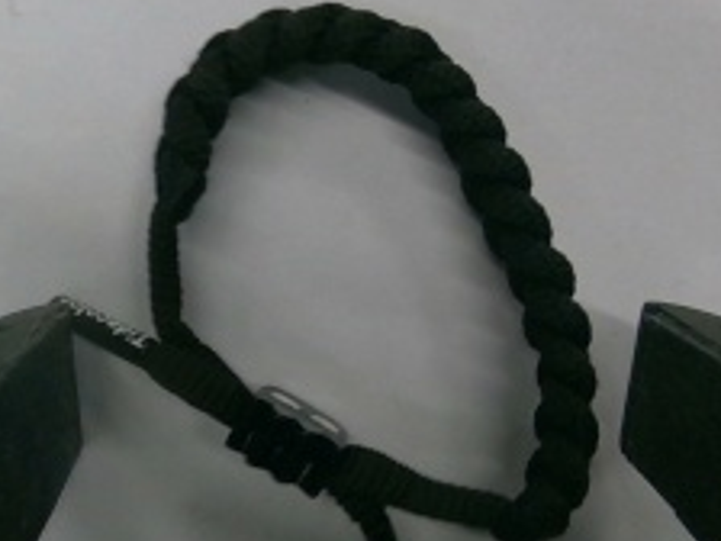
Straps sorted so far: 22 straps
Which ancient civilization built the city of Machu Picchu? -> The Inca
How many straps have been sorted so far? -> 22 straps
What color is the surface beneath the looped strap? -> Light grey or off-white
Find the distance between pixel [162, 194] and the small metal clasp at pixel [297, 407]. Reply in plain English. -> It comes to 3.8 cm.
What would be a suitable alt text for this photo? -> A braided strap with an adjustable buckle lies in a loop between two gripper fingers.
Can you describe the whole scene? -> A dark, thickly twisted cord strap lies in a loop on a plain pale surface. A flat webbing section with a buckle and a small metal ring closes the loop near the bottom. Two dark gripper fingers are visible at the left and right edges.
